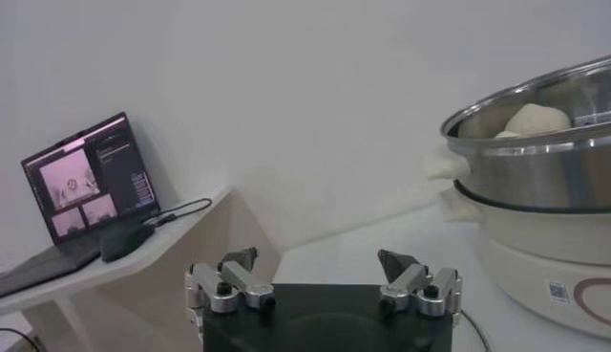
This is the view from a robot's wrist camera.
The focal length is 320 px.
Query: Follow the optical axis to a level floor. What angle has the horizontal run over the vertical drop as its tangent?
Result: approx. 77 deg
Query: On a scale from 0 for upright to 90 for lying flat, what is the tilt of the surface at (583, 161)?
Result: approx. 1 deg
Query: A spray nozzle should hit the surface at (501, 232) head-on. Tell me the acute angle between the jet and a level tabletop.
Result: approx. 8 deg
